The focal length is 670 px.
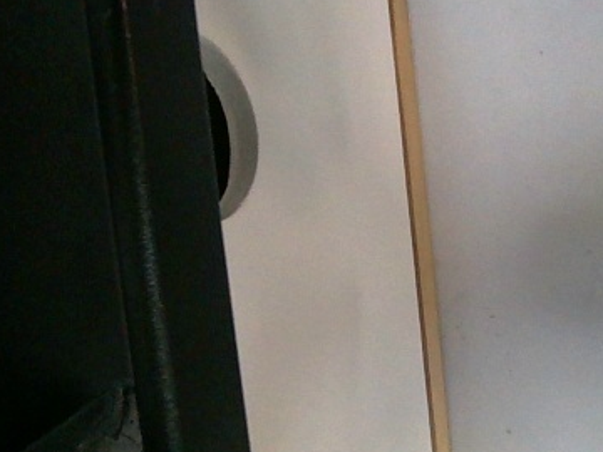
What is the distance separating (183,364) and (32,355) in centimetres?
2.7

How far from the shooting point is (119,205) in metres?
0.08

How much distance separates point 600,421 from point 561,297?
0.04m

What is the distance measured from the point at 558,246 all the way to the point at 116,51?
17.5 cm

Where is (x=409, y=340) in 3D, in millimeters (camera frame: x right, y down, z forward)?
(37, 39, 222)

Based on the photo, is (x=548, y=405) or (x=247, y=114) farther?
(x=548, y=405)

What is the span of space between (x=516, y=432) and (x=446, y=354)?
0.04 metres

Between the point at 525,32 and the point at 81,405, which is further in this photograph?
the point at 525,32

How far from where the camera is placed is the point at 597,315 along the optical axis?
20.9cm

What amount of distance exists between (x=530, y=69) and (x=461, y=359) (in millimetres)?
103

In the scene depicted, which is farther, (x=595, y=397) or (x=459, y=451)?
(x=459, y=451)

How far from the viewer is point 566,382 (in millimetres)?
215

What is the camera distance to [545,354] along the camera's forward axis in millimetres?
219

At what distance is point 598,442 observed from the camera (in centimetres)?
21.0

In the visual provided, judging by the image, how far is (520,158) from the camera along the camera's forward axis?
0.726ft

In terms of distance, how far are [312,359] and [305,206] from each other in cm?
4.0

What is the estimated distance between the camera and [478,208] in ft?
0.76

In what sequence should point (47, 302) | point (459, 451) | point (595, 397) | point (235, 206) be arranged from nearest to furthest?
point (47, 302) < point (235, 206) < point (595, 397) < point (459, 451)

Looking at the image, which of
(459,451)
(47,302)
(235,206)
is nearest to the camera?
(47,302)

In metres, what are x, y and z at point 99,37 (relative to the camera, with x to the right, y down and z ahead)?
(-0.023, -0.021, 0.079)

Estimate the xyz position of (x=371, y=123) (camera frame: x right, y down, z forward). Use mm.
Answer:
(23, -33, 217)

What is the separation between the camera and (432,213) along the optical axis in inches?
9.47

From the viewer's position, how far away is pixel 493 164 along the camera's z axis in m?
0.23
